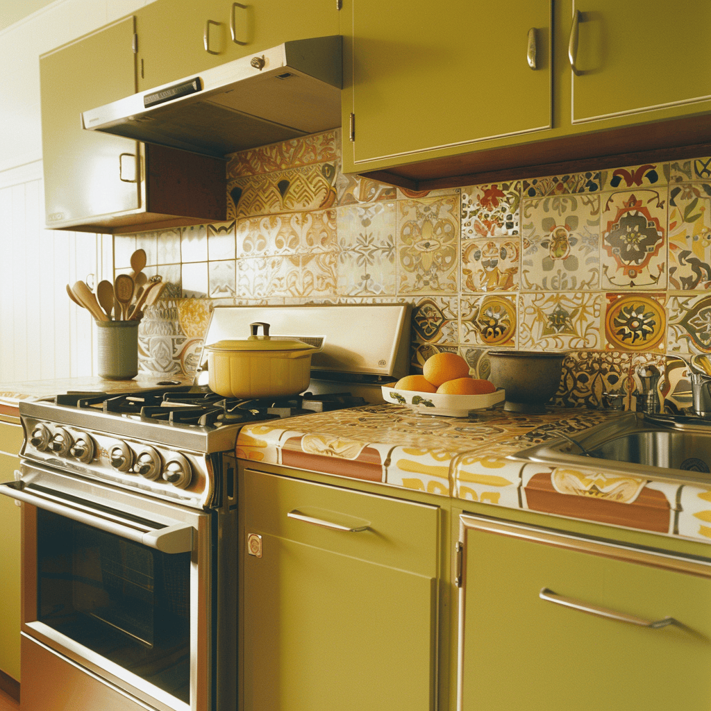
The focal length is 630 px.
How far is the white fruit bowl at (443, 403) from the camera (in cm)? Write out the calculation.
Edge pixels: (383, 397), (504, 401)
Real span across the view ≈ 26.4 cm
Span in pixels = √((504 − 383)² + (401 − 397)²) = 121 px
Depth = focal length × real span ÷ span in pixels = 630 × 26.4 ÷ 121 = 137.5 cm
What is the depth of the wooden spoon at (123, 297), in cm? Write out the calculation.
Edge pixels: (131, 277), (120, 318)
Real span across the view ≈ 16.0 cm
Span in pixels = √((131 − 120)² + (318 − 277)²) = 42 px
Depth = focal length × real span ÷ span in pixels = 630 × 16.0 ÷ 42 = 240.0 cm
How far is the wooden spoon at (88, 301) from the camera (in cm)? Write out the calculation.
Edge pixels: (75, 282), (107, 321)
Real span across the view ≈ 18.6 cm
Span in pixels = √((107 − 75)² + (321 − 282)²) = 50 px
Depth = focal length × real span ÷ span in pixels = 630 × 18.6 ÷ 50 = 234.4 cm
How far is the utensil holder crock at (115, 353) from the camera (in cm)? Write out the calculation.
Edge pixels: (117, 320), (117, 379)
Real span across the view ≈ 21.3 cm
Span in pixels = 379 − 320 = 59 px
Depth = focal length × real span ÷ span in pixels = 630 × 21.3 ÷ 59 = 227.4 cm
